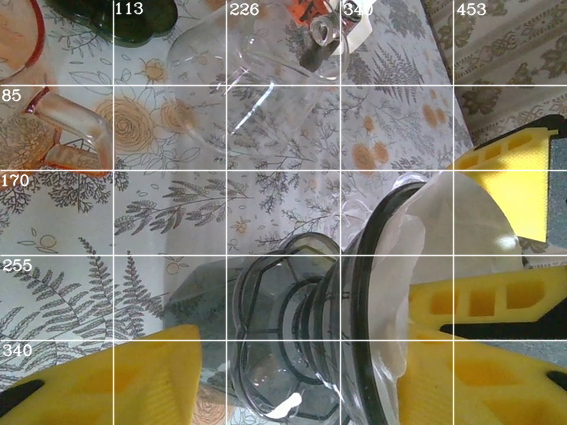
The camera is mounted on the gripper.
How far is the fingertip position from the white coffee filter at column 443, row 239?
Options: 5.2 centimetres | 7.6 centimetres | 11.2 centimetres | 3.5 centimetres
7.6 centimetres

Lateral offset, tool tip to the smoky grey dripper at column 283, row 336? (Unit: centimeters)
left 0.3 centimetres

